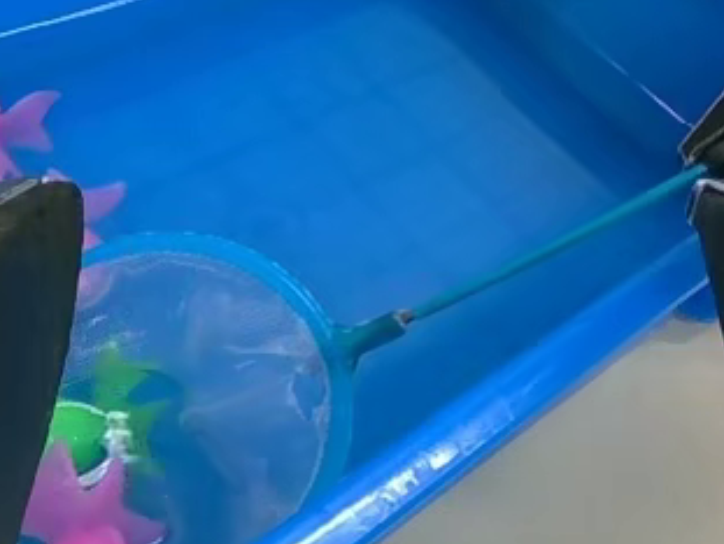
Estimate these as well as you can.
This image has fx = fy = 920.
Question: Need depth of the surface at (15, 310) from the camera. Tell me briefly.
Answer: I'd say 7.6 cm.

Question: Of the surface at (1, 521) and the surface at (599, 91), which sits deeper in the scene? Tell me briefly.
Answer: the surface at (599, 91)

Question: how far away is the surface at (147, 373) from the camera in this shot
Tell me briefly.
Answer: Approximately 20.0 cm.

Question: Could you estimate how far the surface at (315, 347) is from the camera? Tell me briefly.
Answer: I'd say 20.0 cm.

